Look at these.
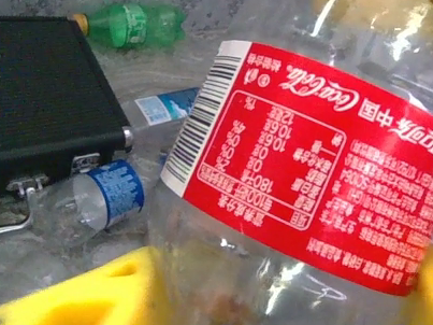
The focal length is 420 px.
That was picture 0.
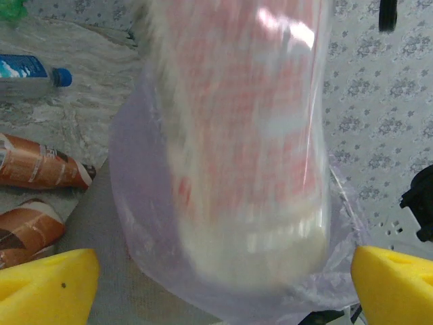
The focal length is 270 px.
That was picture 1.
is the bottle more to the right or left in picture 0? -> right
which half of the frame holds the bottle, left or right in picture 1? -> left
